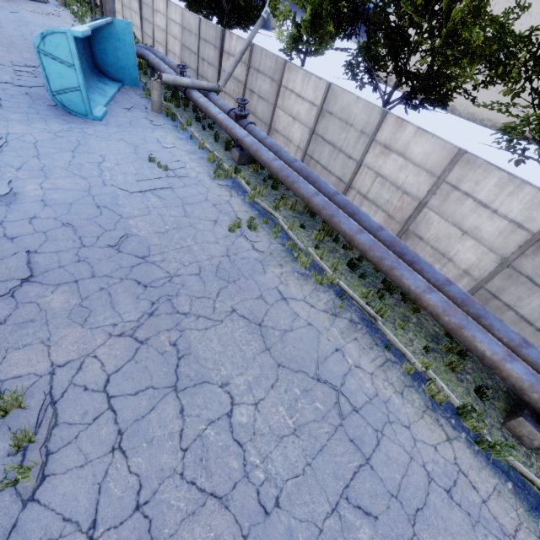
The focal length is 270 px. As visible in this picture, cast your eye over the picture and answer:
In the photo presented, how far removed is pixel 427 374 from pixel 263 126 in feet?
44.1

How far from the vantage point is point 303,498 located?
13.4 ft

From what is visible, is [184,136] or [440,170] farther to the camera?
[184,136]

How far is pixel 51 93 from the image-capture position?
33.7 ft

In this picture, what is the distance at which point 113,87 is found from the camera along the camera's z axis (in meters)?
14.0

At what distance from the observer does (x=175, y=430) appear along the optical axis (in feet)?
14.0

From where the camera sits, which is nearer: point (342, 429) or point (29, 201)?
point (342, 429)

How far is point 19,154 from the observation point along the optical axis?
8.17 meters

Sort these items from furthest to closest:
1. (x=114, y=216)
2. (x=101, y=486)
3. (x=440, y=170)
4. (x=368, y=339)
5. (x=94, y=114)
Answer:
(x=94, y=114), (x=440, y=170), (x=114, y=216), (x=368, y=339), (x=101, y=486)

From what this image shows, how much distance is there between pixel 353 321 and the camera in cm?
698

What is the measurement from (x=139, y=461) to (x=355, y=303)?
19.3ft

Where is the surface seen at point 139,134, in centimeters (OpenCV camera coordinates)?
(-546, -567, 1131)

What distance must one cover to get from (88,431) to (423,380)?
6.63 metres

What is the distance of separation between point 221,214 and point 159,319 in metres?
4.35

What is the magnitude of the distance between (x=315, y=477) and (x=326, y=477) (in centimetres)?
19

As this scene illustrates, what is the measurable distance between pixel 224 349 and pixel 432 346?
5.48 metres

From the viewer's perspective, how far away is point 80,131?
10180 millimetres

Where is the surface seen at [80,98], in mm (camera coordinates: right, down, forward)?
(-7399, -6707, 10547)

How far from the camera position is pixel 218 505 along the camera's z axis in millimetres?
3779

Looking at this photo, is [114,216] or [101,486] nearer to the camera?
[101,486]

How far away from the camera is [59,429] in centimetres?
390

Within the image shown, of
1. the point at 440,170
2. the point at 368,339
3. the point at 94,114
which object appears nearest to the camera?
the point at 368,339

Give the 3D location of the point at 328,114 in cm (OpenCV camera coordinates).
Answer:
(240, -636, 1103)
